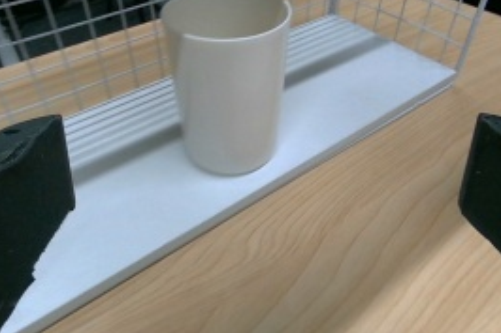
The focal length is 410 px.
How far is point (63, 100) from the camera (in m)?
0.37
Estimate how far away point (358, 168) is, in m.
0.30
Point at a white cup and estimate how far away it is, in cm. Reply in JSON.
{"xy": [225, 21], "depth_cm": 26.3}
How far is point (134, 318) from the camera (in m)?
0.22
